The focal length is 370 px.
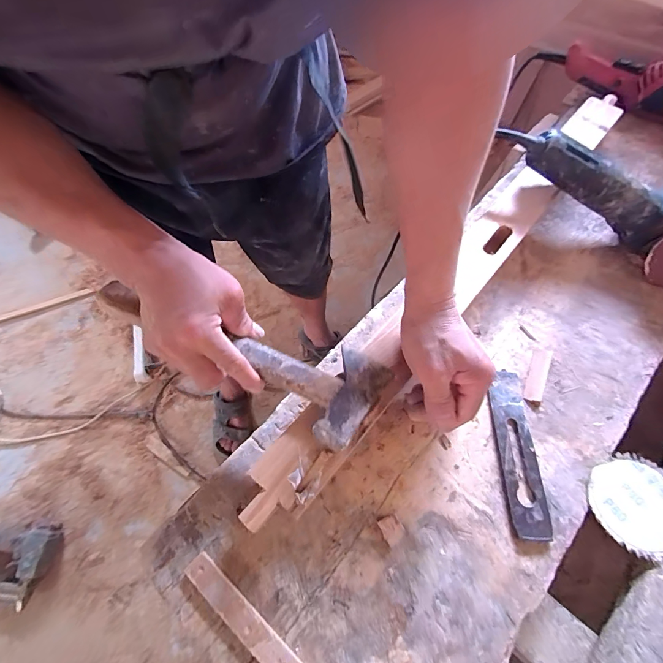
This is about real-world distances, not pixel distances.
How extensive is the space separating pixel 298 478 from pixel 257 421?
2.670ft

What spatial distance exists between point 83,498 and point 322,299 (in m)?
0.83

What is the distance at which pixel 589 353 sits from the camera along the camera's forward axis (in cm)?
46.8

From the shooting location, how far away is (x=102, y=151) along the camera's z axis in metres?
0.37

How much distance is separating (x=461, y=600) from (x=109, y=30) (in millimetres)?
506

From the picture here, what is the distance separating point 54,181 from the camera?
29.1 cm

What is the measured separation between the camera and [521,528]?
1.184 ft

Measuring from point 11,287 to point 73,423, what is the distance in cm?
60.1

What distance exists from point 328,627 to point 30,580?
925mm

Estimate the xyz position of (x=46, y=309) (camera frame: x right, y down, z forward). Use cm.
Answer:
(-94.9, -7.3, 123.5)

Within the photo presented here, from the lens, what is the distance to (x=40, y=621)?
32.64 inches

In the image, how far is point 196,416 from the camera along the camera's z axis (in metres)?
1.07

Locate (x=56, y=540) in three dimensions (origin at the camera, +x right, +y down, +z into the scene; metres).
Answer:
(-0.680, 0.516, 0.913)

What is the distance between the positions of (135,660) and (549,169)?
123.5 centimetres

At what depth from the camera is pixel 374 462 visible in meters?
0.39

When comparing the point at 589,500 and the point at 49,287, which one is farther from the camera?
the point at 49,287

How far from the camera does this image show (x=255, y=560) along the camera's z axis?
0.34 metres

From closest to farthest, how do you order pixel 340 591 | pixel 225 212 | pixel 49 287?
pixel 340 591 → pixel 225 212 → pixel 49 287

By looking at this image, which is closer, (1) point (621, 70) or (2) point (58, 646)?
(1) point (621, 70)

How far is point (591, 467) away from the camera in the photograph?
39.7 centimetres

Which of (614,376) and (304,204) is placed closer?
(614,376)

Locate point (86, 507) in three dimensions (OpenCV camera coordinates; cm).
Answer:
(-65.0, 46.8, 98.4)

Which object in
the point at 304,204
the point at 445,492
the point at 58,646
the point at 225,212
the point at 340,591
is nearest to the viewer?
the point at 340,591
